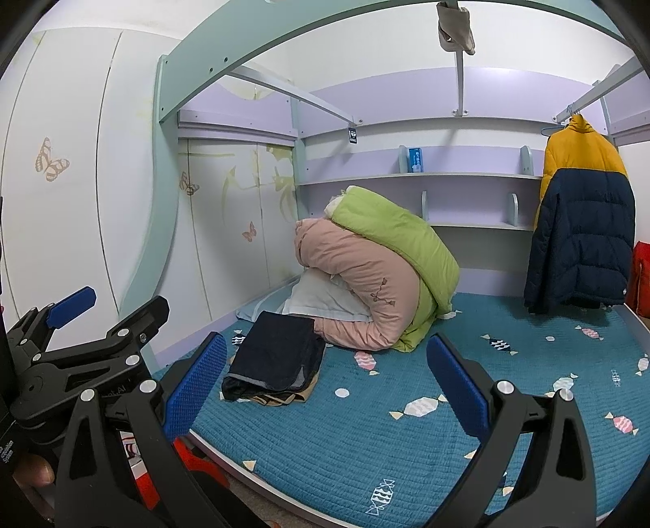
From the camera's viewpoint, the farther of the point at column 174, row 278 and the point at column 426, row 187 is the point at column 426, row 187.
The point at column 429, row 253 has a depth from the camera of 878 mm.
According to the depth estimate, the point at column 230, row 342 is 937 mm from the camera.
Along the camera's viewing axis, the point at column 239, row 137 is 1015 mm out.
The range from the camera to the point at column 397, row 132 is 1142 mm.
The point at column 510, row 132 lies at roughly 843 mm from the camera.
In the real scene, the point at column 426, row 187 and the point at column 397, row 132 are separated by 334 mm, point to point.
